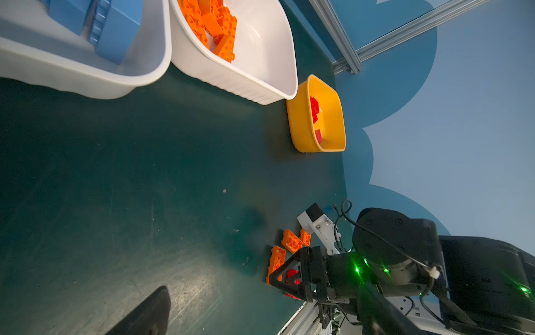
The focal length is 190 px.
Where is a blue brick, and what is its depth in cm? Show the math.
Position in the image: (69, 12)
Edge pixels: (51, 17), (86, 17)
Apparent size = 86 - 51 = 35 px
Actual size ≈ 2.9 cm
Distance from the camera = focal length × actual size / apparent size = 190 × 2.9 / 35 = 15.7 cm
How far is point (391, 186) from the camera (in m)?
0.70
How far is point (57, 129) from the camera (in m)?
0.15
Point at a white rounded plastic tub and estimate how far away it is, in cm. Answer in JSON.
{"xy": [249, 78], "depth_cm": 25.8}
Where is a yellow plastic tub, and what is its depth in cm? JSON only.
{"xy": [329, 123], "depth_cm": 58.9}
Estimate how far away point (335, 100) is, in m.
0.56
